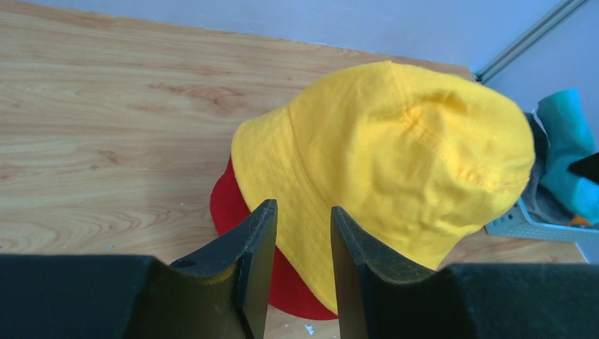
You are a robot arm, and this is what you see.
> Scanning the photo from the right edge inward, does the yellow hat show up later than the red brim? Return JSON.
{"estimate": "no"}
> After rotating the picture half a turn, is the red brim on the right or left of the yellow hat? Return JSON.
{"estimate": "right"}
